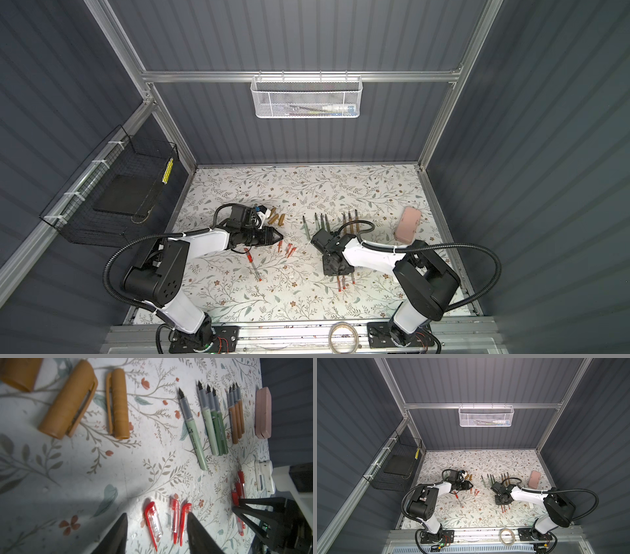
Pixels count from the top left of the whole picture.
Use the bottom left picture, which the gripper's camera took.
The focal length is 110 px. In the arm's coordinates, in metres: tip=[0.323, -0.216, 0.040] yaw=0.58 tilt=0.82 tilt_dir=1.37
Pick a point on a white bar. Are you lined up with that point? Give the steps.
White bar: pixel (263, 476)
Spot straight below the gripper: (142, 508)
Error right in the picture ≈ 0.431 m
Error up in the picture ≈ 0.006 m
Picture right, in the arm's axes = (cos(yaw), sin(yaw)) = (cos(0.58), sin(0.58)) = (0.836, 0.548)
Picture up, in the arm's axes = (-sin(yaw), cos(yaw)) = (-0.548, 0.836)
Move = error right × picture right + error up × picture up = 0.431 × (0.836, 0.548) + 0.006 × (-0.548, 0.836) = (0.357, 0.241) m
New position = tip + move = (0.323, -0.216) + (0.357, 0.241) = (0.680, 0.025) m
Length of the move = √(0.357² + 0.241²) = 0.431 m
Lined up (within 0.02 m)? 0.431 ≥ 0.02, so no
